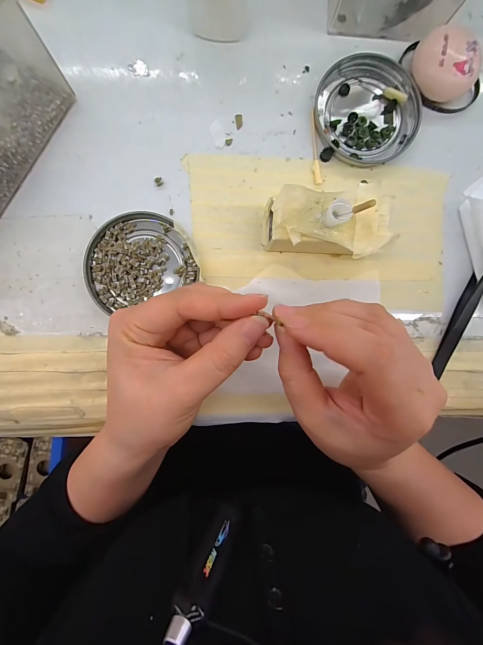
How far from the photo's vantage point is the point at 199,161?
226 millimetres

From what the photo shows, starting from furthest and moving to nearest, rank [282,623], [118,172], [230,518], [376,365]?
1. [118,172]
2. [230,518]
3. [282,623]
4. [376,365]

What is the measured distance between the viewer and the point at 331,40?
230 mm

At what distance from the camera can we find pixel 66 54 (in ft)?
0.718

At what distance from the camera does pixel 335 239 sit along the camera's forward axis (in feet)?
0.650

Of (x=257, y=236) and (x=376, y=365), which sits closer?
(x=376, y=365)

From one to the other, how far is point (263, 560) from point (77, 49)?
375 millimetres

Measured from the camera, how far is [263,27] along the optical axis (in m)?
0.226

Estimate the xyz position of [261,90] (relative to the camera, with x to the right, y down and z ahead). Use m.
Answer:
(0.015, -0.176, 0.227)

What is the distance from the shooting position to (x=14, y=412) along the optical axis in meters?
0.214

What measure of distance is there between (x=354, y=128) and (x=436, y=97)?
0.206 feet

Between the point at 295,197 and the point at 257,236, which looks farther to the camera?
the point at 257,236

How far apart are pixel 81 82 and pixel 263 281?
197 millimetres

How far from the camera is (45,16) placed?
0.222 meters

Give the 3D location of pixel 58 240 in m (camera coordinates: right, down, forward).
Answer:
(-0.135, -0.060, 0.221)

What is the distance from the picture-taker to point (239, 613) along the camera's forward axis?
157 mm

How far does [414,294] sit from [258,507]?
0.652ft

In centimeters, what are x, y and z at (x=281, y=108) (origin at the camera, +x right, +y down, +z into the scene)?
(3.0, -16.3, 22.8)

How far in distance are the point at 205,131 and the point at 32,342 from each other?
20.2 centimetres

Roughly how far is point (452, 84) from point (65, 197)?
292 mm

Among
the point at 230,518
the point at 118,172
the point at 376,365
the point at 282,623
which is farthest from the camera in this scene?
the point at 118,172

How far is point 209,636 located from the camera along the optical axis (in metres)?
0.144

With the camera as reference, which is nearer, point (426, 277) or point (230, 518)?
point (230, 518)
